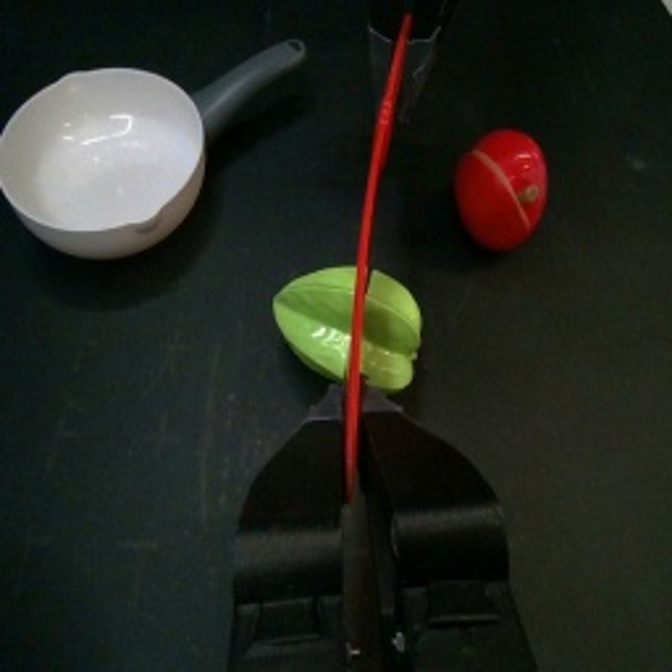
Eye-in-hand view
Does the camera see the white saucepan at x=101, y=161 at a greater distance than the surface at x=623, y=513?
yes
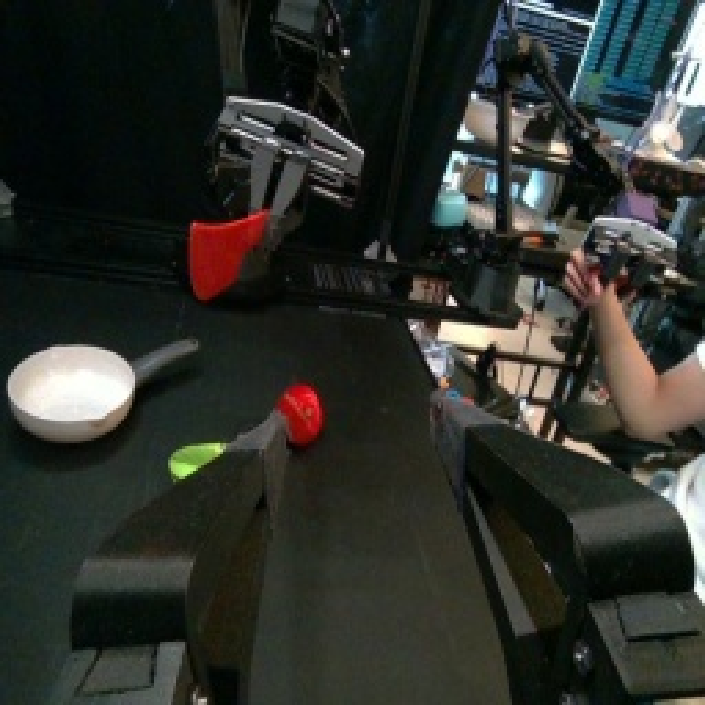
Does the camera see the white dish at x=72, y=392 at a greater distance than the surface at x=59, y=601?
yes
